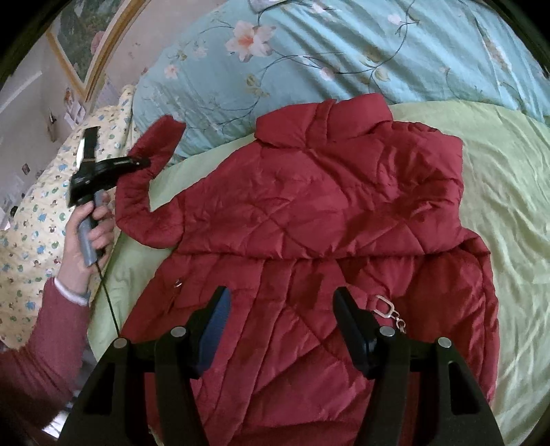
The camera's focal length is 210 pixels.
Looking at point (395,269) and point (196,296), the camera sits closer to point (395,269).
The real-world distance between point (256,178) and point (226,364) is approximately 23 cm.
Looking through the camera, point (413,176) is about 20 cm away.
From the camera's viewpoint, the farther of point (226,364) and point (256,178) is point (256,178).
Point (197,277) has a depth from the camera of 28 cm.
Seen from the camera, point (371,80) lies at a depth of 29 cm.
